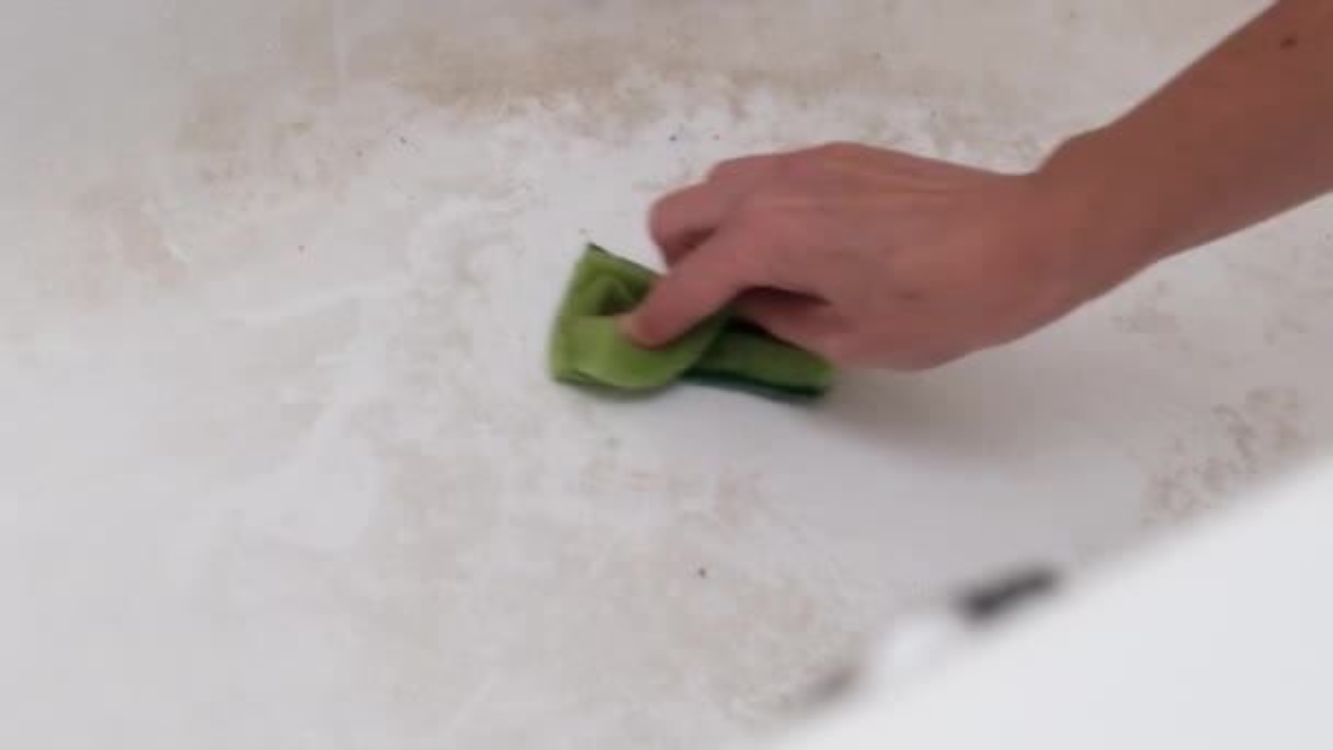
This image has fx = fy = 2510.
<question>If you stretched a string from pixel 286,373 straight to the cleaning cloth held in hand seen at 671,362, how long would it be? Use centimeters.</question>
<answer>14</answer>
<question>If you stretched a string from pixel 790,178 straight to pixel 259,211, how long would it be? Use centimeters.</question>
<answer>24</answer>
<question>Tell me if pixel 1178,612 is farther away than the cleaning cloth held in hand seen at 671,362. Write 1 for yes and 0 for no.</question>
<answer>0</answer>
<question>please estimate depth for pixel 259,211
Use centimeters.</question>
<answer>92</answer>
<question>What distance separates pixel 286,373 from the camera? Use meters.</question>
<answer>0.88</answer>
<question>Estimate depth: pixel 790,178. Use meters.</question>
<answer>0.77</answer>
